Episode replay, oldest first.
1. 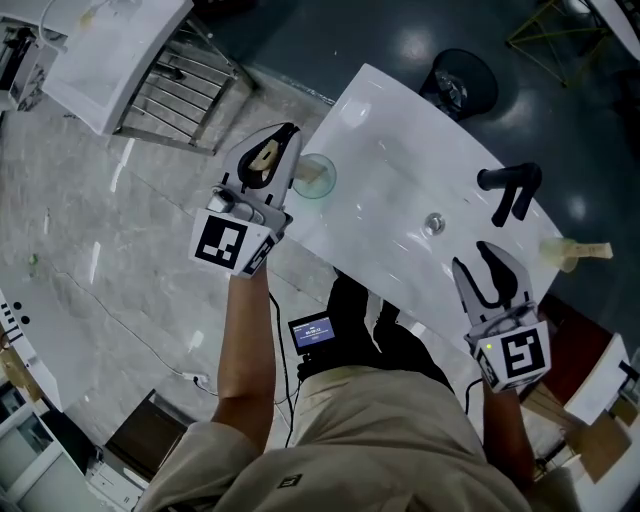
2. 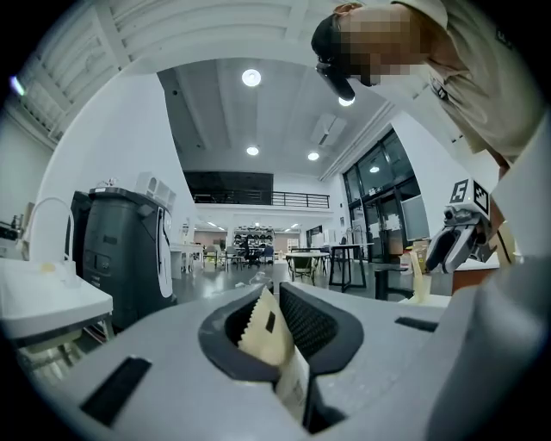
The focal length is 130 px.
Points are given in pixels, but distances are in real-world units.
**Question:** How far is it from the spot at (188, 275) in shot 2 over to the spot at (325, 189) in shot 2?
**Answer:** 7.72 m

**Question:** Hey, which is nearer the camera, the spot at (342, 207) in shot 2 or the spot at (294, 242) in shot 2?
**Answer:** the spot at (342, 207) in shot 2

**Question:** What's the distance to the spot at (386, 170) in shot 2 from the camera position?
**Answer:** 3.81 m

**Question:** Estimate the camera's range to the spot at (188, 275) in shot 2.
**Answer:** 2.72 m

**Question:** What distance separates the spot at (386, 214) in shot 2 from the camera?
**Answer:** 3.88 m

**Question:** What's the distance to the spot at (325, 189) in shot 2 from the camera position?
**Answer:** 7.52 m

